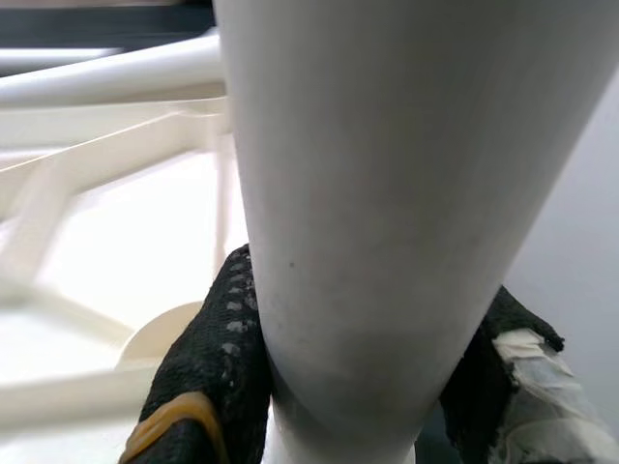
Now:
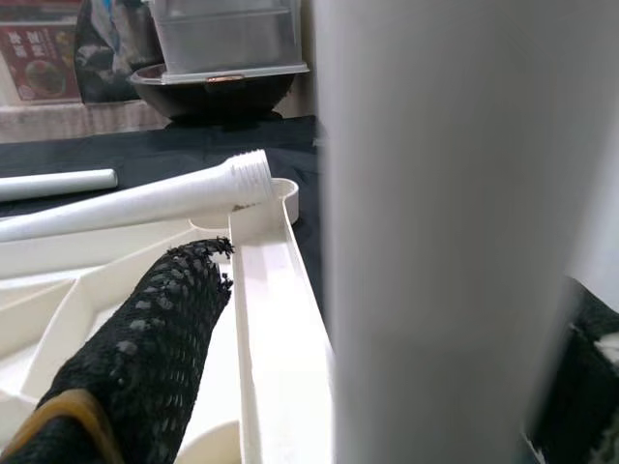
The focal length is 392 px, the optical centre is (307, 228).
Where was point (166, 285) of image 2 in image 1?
on the gripper
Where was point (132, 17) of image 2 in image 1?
out of view
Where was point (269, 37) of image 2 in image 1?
out of view
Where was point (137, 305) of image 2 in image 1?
on the gripper
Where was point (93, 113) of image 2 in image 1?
out of view
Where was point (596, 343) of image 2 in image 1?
on the gripper
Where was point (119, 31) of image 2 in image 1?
out of view
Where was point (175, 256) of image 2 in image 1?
on the gripper
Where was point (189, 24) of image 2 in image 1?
out of view
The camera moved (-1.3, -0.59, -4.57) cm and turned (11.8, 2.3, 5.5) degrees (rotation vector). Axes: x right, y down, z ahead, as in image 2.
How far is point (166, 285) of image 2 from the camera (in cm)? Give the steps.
In image 1: it moves with the camera, so can't triangulate
Depth: about 7.4 cm
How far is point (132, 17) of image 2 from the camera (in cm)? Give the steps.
In image 1: out of view, so can't triangulate
Depth: about 88.0 cm
